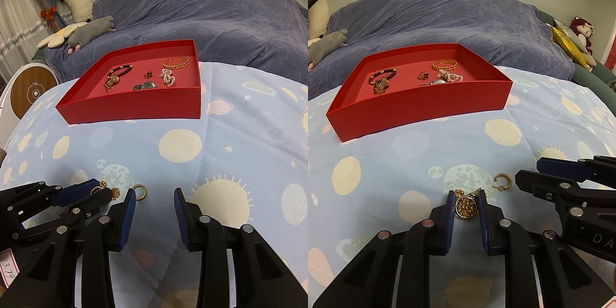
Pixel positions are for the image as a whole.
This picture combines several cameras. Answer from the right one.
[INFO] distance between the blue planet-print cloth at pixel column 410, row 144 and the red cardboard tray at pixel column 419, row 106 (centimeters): 4.5
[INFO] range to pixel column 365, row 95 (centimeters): 21.0
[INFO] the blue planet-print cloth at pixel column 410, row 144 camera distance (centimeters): 15.6
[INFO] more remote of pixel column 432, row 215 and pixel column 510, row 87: pixel column 510, row 87
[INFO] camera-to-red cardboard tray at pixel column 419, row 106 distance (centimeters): 15.9
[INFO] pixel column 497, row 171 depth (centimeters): 14.7
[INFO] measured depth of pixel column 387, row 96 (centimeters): 13.2
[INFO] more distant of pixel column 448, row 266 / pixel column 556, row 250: pixel column 448, row 266
